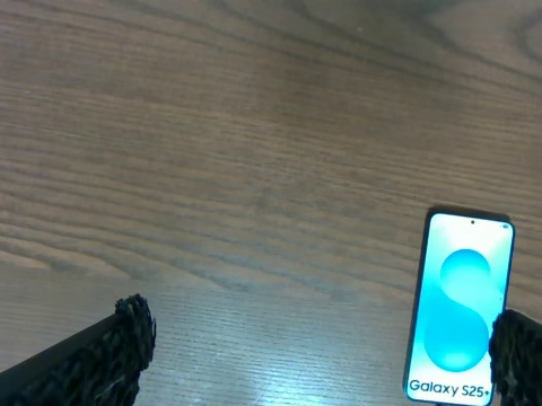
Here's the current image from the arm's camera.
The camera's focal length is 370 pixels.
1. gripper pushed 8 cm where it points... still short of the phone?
Yep.
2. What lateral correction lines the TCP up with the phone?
Right by 11.8 cm.
